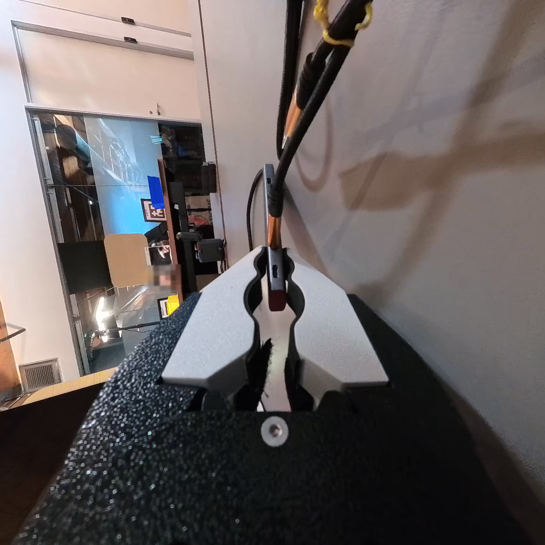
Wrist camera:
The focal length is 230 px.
Q: How far does the camera sit from the thin grey hub at (276, 274), in meters? Round it. Answer in JSON.
A: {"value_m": 0.1}
Q: Figure out whether pixel (27, 92) or pixel (338, 205) is nearer the camera. Answer in JSON.
A: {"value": "pixel (338, 205)"}
Q: What is the direct line distance between pixel (338, 205) and pixel (60, 13), in meters? Round it. Answer in JSON.
A: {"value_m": 5.1}
Q: Looking at this photo, what's the depth of pixel (79, 142), in meters? Round it. Answer in JSON.
A: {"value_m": 3.1}
Q: Can you tell me which is farther away, pixel (30, 166) or pixel (127, 272)? Answer in JSON.
A: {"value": "pixel (30, 166)"}
Q: I'd like to know the distance between pixel (79, 142) and pixel (127, 272). Answer in meters. Round it. Answer in JSON.
A: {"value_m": 3.0}
Q: Find the distance between the thin grey hub at (276, 274) and pixel (27, 92). Answer in meters. Round it. Answer in JSON.
A: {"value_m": 4.7}
Q: In this image, which is closer: pixel (433, 299) or pixel (60, 13)? Answer in JSON.
A: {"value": "pixel (433, 299)"}
